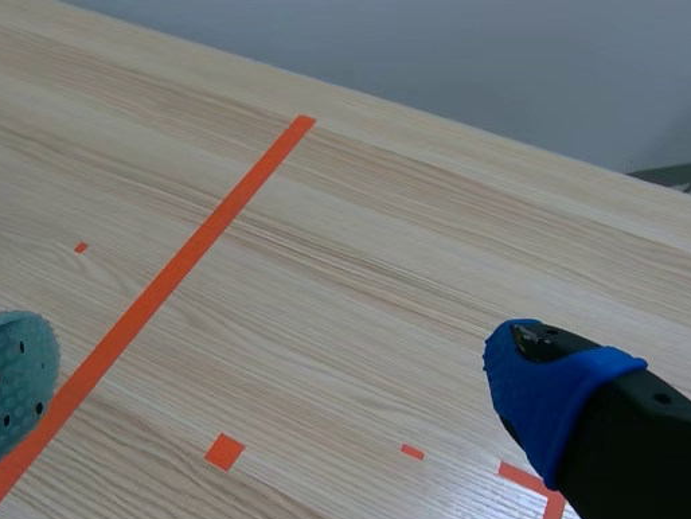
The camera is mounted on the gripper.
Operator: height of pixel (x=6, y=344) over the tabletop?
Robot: approx. 25.1 centimetres
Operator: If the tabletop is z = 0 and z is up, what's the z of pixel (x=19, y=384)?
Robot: approx. 24.3 centimetres
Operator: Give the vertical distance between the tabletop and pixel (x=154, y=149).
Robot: approx. 0.0 centimetres
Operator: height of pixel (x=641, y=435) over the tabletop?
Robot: approx. 26.1 centimetres
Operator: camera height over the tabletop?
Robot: approx. 33.3 centimetres
